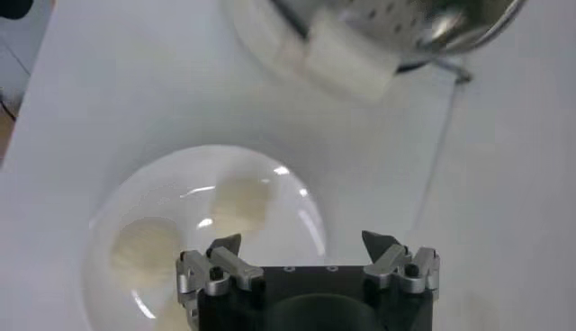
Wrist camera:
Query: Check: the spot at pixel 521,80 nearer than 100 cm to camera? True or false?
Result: True
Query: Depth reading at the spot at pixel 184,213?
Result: 38.5 cm
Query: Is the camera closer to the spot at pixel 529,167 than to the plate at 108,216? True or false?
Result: False
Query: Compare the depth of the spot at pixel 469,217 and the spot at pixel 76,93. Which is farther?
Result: The spot at pixel 469,217
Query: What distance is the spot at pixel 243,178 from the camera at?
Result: 40.0 cm
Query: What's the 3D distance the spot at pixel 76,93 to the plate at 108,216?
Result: 14.5 cm
